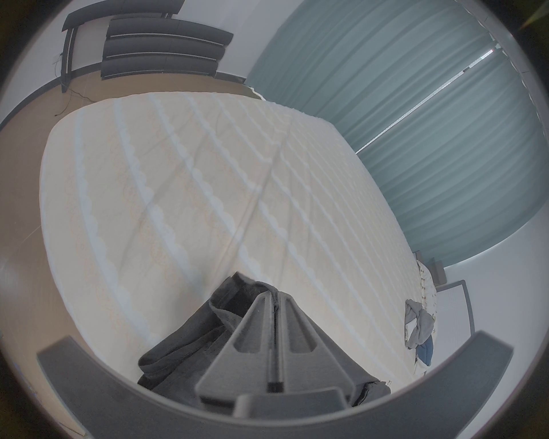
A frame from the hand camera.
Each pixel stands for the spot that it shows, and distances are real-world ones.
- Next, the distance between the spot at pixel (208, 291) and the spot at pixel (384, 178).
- Best guess: 163.2 cm.
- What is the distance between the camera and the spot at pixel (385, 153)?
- That's 110.1 cm.
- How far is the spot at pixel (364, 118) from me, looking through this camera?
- The depth is 106.9 cm.
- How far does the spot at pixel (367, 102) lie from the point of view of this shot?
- I'd estimate 98.1 cm.
